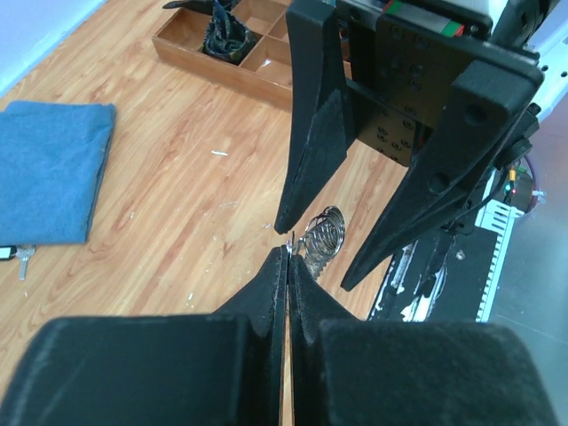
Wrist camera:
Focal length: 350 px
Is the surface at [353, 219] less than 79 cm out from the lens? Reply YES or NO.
YES.
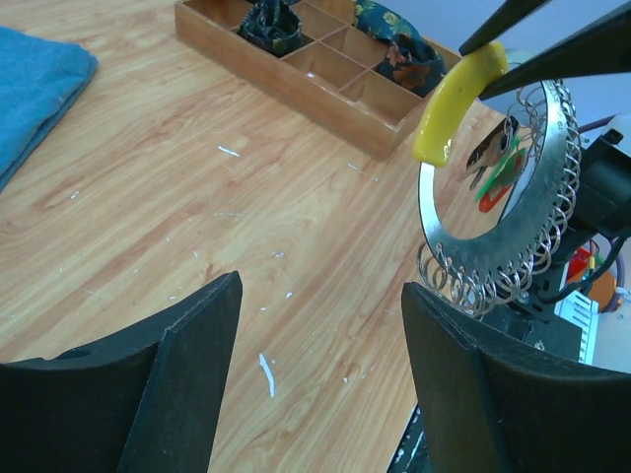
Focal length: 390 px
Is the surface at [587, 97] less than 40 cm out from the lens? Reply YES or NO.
NO.
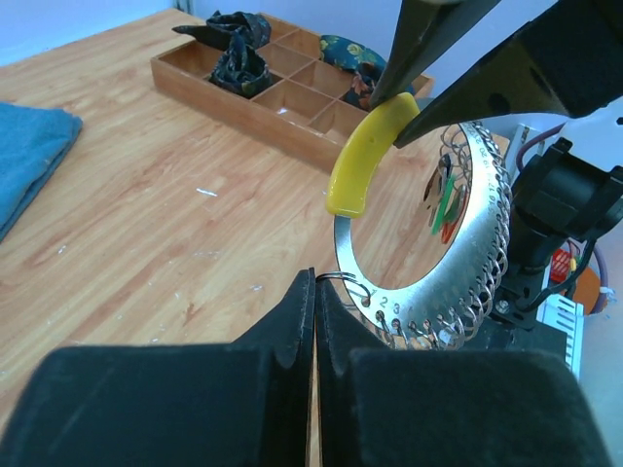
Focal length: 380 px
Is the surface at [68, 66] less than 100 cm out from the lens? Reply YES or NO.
YES.
